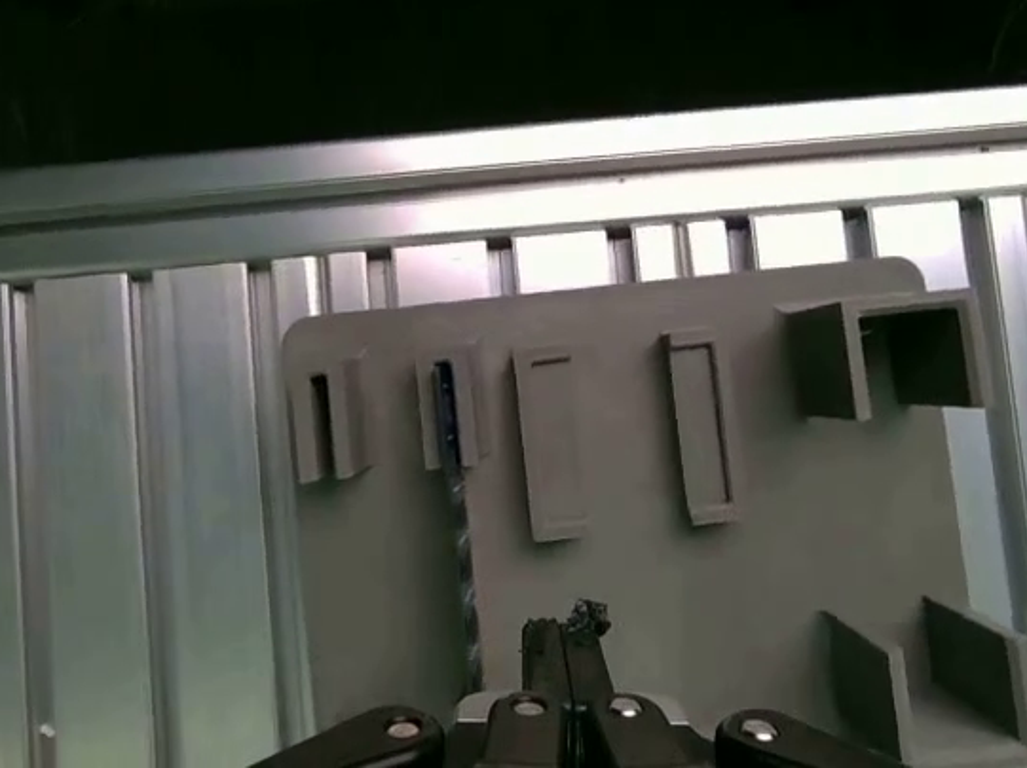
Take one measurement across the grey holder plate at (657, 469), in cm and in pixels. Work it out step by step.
Actual size: about 20.6 cm
Edges: (306, 576), (954, 511)
Size in pixels = sqrt((954 - 306)^2 + (576 - 511)^2) = 651 px
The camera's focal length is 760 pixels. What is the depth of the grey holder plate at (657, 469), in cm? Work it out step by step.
Distance from the camera = focal length * actual size / size in pixels = 760 * 20.6 / 651 = 24.0 cm
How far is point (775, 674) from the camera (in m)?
0.233
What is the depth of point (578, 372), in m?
0.238
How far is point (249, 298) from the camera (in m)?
0.245
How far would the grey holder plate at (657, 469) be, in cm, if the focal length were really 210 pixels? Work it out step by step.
Distance from the camera = focal length * actual size / size in pixels = 210 * 20.6 / 651 = 6.6 cm
